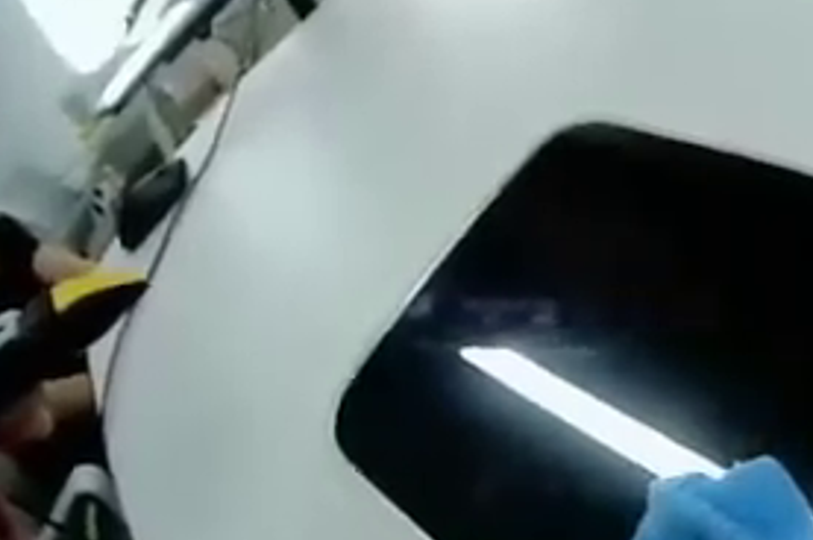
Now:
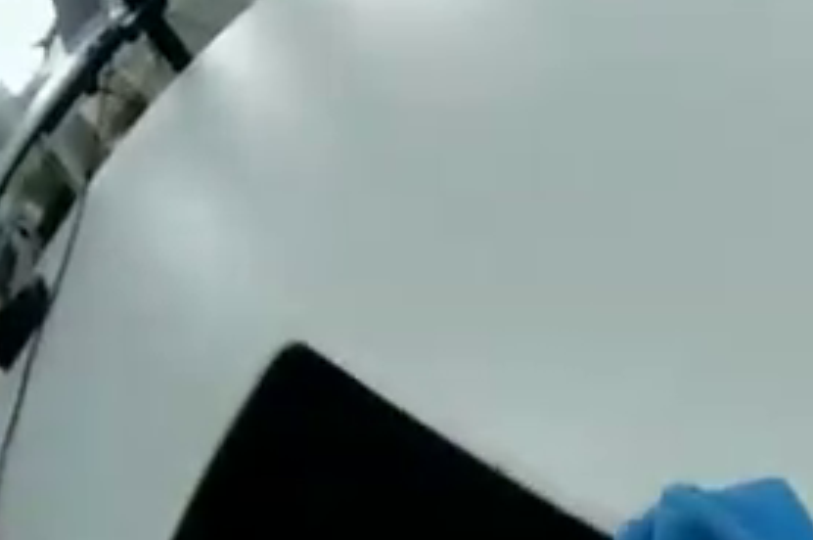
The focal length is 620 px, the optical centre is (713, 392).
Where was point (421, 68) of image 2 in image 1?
out of view
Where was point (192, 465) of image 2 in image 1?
[437, 235]
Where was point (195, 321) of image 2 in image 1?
[426, 137]
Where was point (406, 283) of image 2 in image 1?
[688, 83]
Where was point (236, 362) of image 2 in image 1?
[492, 153]
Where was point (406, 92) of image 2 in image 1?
out of view
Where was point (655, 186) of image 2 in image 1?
out of view
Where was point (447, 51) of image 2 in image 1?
out of view
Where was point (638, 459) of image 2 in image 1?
out of view
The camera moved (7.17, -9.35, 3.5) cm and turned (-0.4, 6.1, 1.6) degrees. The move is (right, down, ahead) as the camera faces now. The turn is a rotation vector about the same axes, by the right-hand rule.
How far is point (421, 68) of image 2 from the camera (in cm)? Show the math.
In image 1: out of view, so can't triangulate
Depth: about 27.3 cm
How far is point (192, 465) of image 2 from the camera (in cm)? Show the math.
In image 1: (437, 235)
Lens distortion: too large to triangulate
Depth: about 18.5 cm
